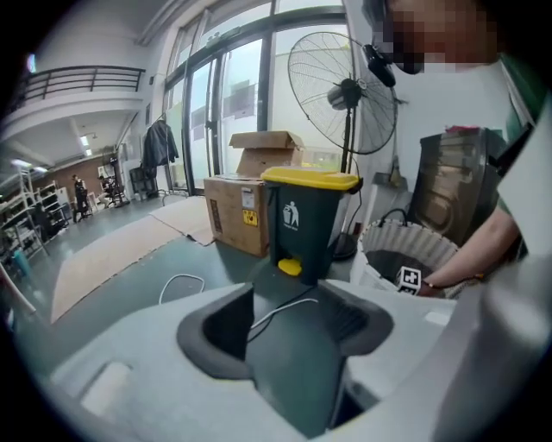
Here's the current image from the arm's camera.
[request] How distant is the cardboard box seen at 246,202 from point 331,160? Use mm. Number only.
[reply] 987
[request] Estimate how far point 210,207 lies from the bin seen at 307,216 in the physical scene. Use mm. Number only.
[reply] 683
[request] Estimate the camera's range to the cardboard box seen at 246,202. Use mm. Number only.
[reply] 662
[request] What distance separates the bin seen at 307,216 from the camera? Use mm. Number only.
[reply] 479
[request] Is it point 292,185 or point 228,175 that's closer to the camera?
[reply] point 292,185
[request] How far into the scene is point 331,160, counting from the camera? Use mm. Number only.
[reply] 1183
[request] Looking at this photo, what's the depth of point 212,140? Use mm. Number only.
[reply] 1554
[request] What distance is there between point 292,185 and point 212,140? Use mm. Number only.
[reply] 1801
